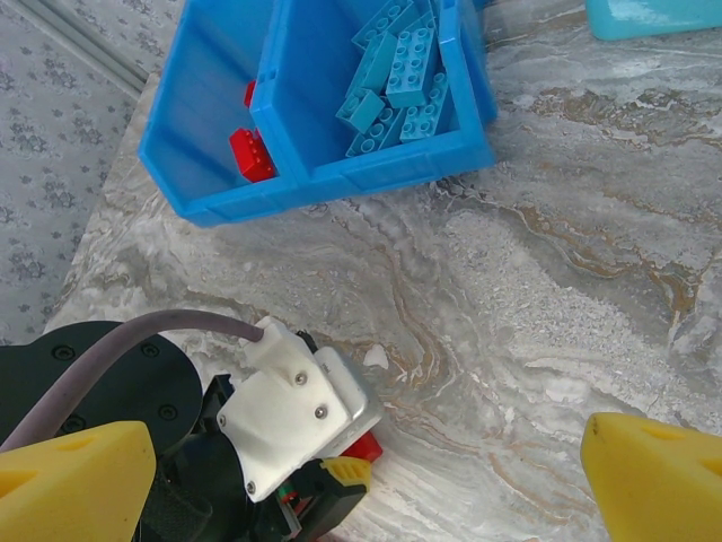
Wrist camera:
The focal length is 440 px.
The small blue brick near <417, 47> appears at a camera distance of 37.1 cm.
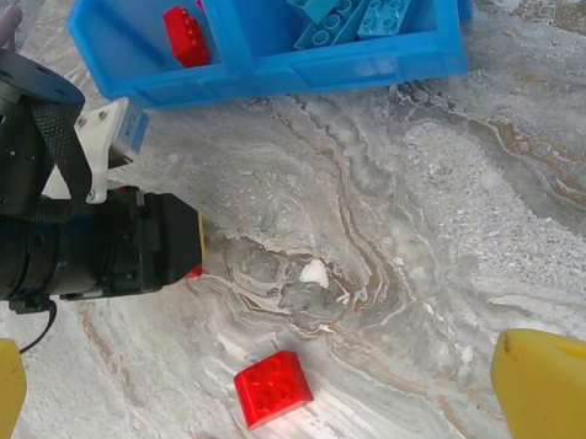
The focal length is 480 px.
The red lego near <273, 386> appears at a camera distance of 29.5 cm.
